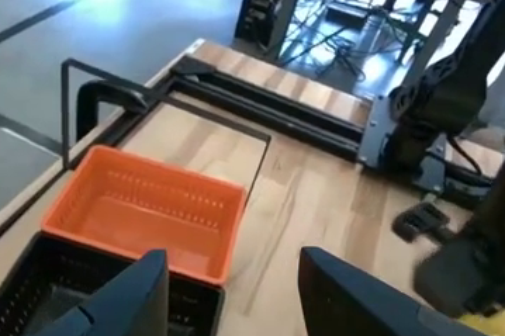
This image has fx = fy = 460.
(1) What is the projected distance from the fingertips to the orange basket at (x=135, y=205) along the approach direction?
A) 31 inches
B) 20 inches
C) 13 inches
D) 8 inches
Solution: C)
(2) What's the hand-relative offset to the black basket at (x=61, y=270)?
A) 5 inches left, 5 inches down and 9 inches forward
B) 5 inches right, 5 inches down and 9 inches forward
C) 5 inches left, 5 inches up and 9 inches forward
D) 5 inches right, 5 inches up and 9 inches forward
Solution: A)
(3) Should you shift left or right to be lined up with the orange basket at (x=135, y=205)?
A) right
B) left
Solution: B)
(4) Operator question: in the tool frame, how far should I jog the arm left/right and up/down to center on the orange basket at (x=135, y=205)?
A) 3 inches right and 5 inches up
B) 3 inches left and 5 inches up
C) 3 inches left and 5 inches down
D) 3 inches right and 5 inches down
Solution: C)
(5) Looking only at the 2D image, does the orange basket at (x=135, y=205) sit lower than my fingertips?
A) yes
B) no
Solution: B)
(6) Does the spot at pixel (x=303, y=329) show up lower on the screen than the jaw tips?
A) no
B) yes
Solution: B)
